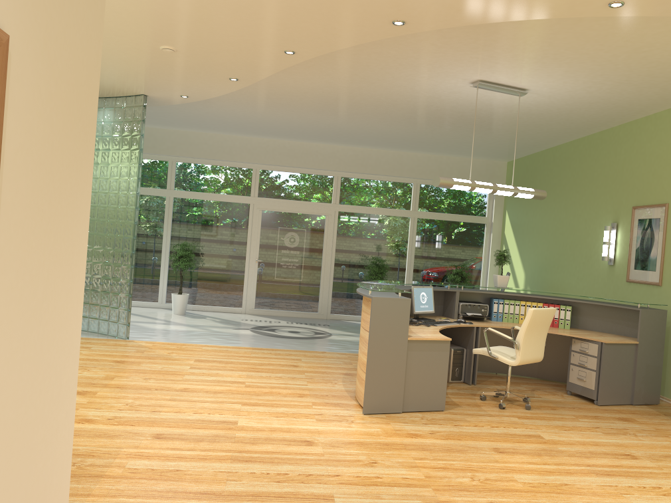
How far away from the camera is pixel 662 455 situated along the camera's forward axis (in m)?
4.86

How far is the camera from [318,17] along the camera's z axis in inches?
188

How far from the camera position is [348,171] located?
38.8ft

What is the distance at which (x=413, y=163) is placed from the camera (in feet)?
39.3

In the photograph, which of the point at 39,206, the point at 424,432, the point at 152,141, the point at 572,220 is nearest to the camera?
the point at 39,206

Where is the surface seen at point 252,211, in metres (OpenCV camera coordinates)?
(-1.65, -0.80, 11.76)

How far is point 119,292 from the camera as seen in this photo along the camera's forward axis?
8.16 metres

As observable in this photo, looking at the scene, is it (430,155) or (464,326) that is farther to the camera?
(430,155)

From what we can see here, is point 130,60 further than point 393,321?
Yes

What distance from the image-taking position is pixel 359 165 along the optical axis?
467 inches

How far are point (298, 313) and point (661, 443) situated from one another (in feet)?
25.1

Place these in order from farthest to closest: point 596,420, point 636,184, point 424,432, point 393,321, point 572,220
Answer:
point 572,220 → point 636,184 → point 596,420 → point 393,321 → point 424,432

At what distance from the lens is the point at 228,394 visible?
224 inches

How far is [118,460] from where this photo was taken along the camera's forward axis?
3873mm

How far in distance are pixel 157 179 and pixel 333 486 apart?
9.07 metres

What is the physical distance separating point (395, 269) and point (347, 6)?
26.3 feet

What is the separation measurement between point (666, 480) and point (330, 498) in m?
2.56

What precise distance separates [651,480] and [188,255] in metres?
8.54

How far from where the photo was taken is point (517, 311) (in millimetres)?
7438

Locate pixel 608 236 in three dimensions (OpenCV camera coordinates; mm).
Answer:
(3745, -210, 8086)

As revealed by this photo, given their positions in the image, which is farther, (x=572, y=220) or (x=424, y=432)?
(x=572, y=220)

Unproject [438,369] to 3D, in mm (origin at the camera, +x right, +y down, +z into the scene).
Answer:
(982, 1131, 5636)

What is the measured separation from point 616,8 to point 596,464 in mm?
3371
